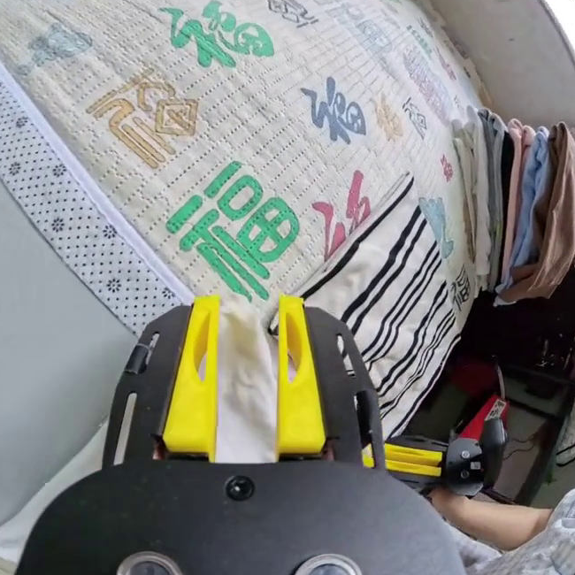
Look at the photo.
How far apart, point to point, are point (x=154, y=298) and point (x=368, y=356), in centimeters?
21.1 cm
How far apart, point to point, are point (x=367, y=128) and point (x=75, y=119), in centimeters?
26.6 cm
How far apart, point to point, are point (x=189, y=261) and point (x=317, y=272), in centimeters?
10.6 cm
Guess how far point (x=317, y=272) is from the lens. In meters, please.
0.212 m
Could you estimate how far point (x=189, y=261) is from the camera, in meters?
0.158 m
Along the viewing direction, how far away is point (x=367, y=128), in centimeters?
23.2 cm
